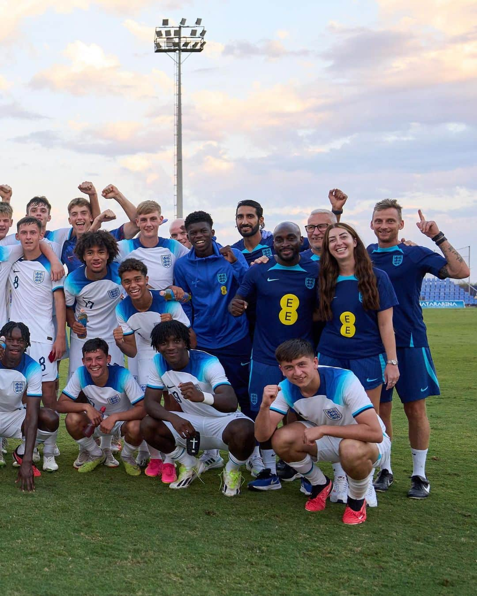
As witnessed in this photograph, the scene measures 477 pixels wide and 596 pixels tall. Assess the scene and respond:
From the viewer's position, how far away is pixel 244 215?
19.7 ft

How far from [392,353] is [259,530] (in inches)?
61.2

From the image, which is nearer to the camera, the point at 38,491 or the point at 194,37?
the point at 38,491

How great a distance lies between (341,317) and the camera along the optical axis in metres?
4.69

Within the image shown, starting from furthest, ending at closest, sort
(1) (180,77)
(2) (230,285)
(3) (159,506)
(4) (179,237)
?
(1) (180,77)
(4) (179,237)
(2) (230,285)
(3) (159,506)

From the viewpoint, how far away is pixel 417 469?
5004mm

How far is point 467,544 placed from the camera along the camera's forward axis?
3879 mm

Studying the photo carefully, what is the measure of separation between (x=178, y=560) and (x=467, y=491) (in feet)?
8.36

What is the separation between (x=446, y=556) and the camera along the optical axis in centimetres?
369

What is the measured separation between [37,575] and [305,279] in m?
2.83

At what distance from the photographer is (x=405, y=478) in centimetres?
539

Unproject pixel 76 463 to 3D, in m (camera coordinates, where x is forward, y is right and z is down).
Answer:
(5.61, -1.42, 1.45)

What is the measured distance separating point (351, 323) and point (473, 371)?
8976 mm

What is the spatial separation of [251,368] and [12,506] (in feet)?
6.70

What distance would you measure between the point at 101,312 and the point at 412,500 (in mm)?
3096

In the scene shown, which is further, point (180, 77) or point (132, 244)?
point (180, 77)

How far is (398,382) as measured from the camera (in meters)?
5.08

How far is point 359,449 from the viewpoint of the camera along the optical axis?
421 centimetres

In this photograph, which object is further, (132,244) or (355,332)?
(132,244)

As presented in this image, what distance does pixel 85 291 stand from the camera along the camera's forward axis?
19.0 ft

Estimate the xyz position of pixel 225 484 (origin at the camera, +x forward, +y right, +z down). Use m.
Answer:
(4.97, -0.10, 1.45)

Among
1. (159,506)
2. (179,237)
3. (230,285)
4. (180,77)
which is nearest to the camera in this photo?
(159,506)

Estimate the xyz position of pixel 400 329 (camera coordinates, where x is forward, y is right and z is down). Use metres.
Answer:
(5.02, 1.28, 0.24)
